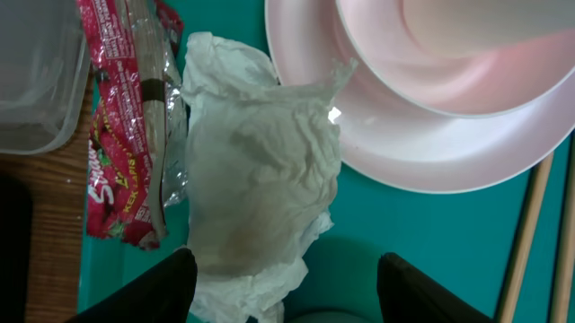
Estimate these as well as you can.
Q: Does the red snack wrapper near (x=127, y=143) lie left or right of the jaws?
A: left
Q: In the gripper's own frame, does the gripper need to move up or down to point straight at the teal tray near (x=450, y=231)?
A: down
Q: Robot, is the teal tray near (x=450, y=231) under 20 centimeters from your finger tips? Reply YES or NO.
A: YES.
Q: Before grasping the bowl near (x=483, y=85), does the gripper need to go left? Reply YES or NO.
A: NO.
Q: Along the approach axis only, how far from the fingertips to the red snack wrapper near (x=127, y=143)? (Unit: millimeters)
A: 51
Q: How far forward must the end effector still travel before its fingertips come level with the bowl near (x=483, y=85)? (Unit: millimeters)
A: 91
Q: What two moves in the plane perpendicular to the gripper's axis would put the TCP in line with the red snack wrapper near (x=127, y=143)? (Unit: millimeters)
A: 72 left / 22 up
